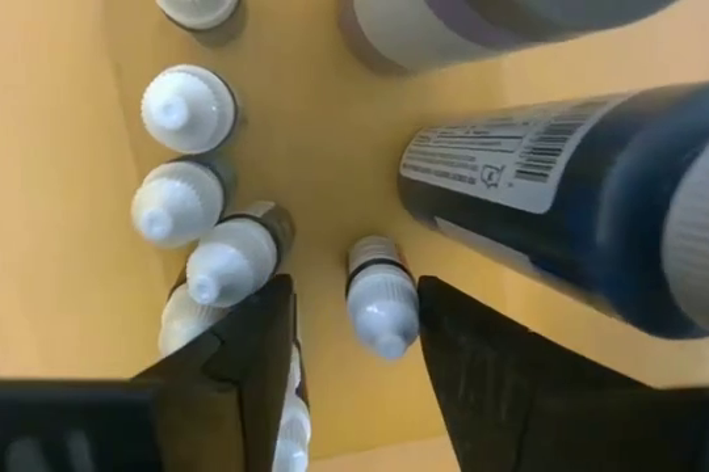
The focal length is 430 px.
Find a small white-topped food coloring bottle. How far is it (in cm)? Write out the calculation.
Position in the image: (381, 295)
Opposite edges: (347, 296), (418, 296)
Apparent span = 418 - 347 = 71 px
True span ~ 1.6 cm
Depth = focal length * true span / apparent span = 430 * 1.6 / 71 = 9.7 cm
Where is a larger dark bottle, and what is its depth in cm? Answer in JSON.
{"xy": [549, 184], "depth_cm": 6.4}
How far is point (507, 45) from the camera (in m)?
0.07
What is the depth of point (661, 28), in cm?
13.3
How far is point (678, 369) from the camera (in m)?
0.17
